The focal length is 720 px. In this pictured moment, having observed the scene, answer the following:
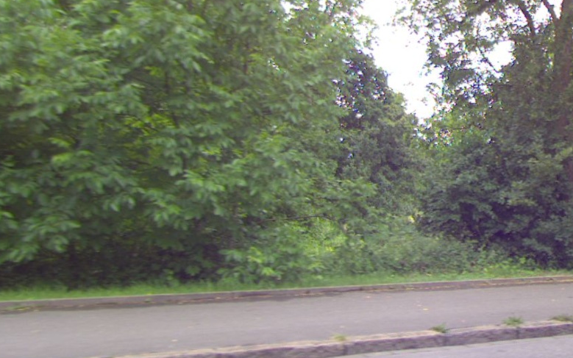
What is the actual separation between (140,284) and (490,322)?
15.0 feet

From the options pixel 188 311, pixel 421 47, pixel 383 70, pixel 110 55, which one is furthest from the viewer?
pixel 383 70

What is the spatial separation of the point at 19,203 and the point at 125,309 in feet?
8.86

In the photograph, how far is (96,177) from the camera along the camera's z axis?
9.25 meters

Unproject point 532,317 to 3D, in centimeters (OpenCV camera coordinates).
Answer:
(279, 153, 790)

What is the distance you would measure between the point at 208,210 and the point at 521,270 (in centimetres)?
495

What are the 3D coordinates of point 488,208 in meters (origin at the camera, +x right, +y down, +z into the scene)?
(3.72, 0.52, 13.01)

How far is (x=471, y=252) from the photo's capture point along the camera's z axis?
500 inches

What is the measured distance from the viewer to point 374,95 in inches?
2036

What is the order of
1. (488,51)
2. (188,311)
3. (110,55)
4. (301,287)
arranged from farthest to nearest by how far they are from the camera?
(488,51)
(110,55)
(301,287)
(188,311)

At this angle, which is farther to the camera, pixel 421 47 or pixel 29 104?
pixel 421 47

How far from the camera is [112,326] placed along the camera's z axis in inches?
294

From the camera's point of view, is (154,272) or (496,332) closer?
(496,332)

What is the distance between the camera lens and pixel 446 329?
24.5 feet

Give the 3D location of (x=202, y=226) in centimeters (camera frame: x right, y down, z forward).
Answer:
(-127, 73, 1192)

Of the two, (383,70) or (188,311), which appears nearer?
(188,311)

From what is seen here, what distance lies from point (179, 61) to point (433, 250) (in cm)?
534

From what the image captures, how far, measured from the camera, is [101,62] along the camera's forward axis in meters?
9.77

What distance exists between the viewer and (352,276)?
33.4 feet

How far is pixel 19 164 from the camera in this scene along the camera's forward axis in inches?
434

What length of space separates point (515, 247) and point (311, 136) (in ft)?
26.6

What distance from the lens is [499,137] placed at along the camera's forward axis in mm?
13011

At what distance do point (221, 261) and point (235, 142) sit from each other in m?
2.28
